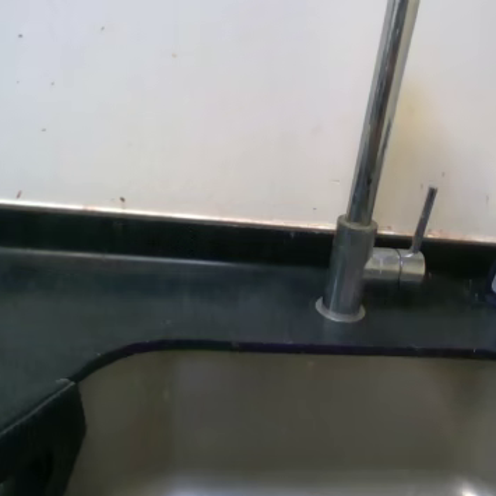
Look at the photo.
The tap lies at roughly 40.6 cm from the camera.
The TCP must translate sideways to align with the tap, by 4.7 cm to the right.
